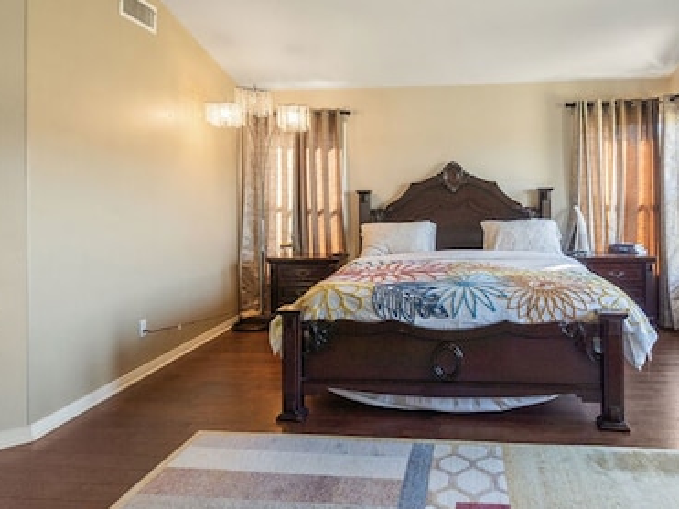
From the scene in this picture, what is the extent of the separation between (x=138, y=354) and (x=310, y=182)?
7.00ft

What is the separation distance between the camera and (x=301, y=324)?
108 inches

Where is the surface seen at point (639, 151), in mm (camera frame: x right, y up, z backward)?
(2825, 968, -3976)

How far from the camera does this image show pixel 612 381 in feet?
7.48

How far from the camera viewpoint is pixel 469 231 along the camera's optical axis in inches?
172

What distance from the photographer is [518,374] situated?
2446 mm

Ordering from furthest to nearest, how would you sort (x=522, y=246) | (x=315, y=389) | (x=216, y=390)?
(x=522, y=246) → (x=216, y=390) → (x=315, y=389)

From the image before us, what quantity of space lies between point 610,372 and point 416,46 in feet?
9.85

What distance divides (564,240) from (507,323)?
235cm

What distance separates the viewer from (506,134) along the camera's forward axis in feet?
14.5

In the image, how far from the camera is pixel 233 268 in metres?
4.96

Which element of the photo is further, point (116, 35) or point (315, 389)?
point (116, 35)

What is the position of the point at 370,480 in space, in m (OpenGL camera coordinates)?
(0.15, -0.93, -2.07)

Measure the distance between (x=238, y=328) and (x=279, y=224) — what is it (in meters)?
1.06

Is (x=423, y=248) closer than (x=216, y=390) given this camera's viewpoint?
No

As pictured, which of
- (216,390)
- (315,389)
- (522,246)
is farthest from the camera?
(522,246)

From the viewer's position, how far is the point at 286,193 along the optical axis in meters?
4.94

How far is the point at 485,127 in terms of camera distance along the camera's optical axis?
14.6ft

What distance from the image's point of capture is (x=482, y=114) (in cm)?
445

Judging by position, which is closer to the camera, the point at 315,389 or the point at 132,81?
the point at 315,389

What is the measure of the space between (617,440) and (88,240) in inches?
122

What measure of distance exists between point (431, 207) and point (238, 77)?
2262 millimetres

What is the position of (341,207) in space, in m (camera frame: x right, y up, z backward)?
(0.06, 0.48, -4.83)
